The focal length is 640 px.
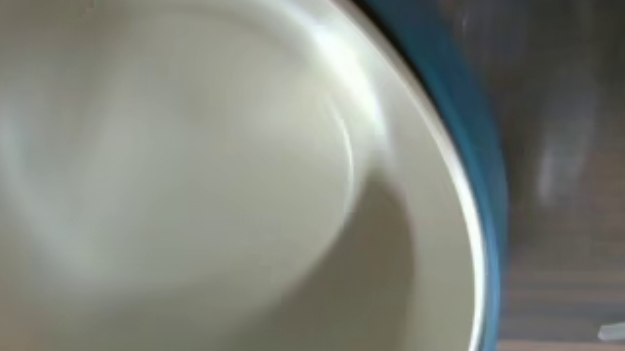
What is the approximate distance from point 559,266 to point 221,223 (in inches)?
4.20

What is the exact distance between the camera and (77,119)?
0.199 m

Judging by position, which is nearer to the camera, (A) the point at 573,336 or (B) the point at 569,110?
(B) the point at 569,110

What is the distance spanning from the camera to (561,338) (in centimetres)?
19.8

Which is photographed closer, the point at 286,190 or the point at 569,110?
the point at 569,110

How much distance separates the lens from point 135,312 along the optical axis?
20.5cm

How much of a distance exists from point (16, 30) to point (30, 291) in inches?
3.03

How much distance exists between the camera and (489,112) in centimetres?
18.2

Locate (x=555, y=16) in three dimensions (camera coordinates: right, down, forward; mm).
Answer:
(66, -43, 164)

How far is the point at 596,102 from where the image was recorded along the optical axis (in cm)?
16.6

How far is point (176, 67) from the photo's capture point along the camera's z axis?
0.191 metres

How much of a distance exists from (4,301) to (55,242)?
21 mm

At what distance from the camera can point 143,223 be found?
0.677 feet

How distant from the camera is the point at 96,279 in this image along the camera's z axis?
0.206 meters

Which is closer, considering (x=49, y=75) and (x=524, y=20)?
(x=524, y=20)

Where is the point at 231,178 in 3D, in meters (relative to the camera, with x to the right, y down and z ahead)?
(-0.024, 0.001, 0.200)

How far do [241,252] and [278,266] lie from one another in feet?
0.041
